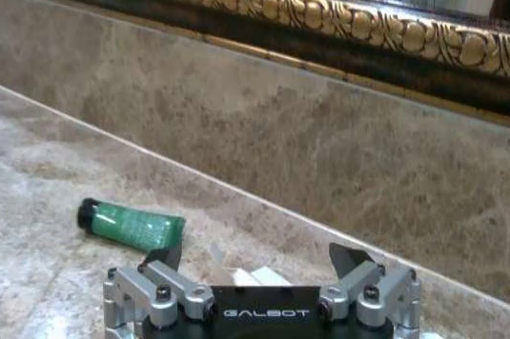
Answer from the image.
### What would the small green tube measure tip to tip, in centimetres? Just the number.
10.2

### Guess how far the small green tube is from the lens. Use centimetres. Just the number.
29.5

